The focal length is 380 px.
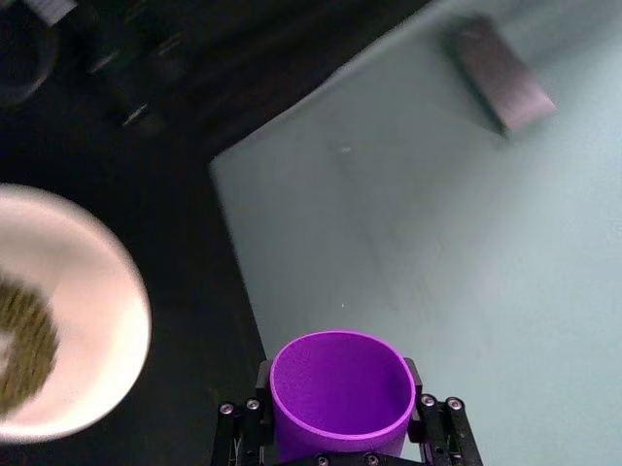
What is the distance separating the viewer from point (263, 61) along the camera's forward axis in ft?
2.749

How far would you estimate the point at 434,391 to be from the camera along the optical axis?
0.692m

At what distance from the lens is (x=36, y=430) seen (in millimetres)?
172

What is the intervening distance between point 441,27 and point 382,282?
0.585 m

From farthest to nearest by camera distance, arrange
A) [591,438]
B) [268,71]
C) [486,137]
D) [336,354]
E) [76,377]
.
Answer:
[268,71]
[486,137]
[591,438]
[76,377]
[336,354]

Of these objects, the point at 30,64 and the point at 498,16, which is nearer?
the point at 30,64

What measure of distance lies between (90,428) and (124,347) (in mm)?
82

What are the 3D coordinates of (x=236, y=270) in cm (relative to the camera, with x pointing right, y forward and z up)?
(-10.5, 54.2, -5.2)

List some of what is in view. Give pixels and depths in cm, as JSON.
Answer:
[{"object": "cup", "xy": [341, 408], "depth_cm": 16.4}]

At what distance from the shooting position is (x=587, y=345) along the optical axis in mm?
618

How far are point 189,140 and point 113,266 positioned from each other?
1.229 feet

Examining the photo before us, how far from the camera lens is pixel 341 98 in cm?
90.4

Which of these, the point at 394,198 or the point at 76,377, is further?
the point at 394,198

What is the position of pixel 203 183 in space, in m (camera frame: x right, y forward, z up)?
(-0.159, 0.568, 0.075)

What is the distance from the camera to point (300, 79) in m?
0.872

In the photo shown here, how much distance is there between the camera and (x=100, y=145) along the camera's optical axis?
41.6cm

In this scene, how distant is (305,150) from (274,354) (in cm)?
47.3

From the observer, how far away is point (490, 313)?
684 mm
